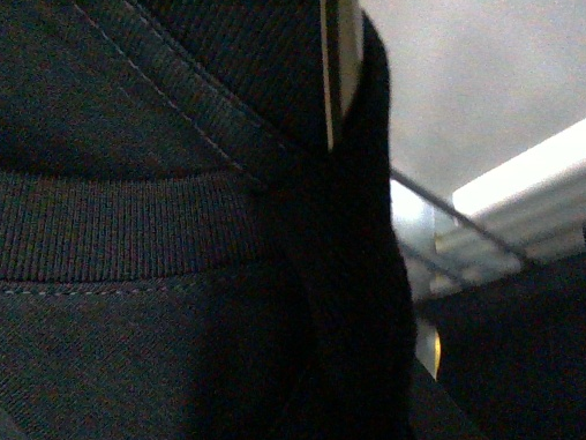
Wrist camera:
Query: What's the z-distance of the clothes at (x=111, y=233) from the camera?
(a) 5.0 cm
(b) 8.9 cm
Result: (b) 8.9 cm
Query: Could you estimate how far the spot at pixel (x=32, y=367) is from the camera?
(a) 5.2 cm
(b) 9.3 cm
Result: (b) 9.3 cm
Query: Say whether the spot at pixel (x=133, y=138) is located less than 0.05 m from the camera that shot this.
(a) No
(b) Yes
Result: (a) No
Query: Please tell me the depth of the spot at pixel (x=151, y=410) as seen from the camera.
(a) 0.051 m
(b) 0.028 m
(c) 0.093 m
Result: (c) 0.093 m
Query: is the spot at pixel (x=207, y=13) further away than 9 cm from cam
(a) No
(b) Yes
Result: (a) No
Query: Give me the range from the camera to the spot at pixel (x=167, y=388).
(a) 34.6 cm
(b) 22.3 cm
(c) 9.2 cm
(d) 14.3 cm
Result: (c) 9.2 cm
